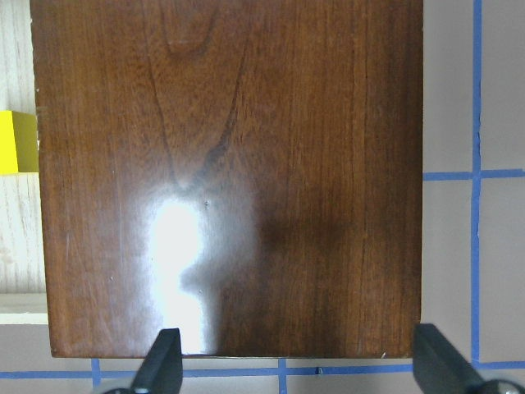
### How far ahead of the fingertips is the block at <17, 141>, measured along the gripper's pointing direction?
About 6 in, forward only.

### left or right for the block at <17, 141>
Left.

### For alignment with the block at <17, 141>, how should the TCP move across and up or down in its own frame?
The gripper should go 8 in left and 3 in up.

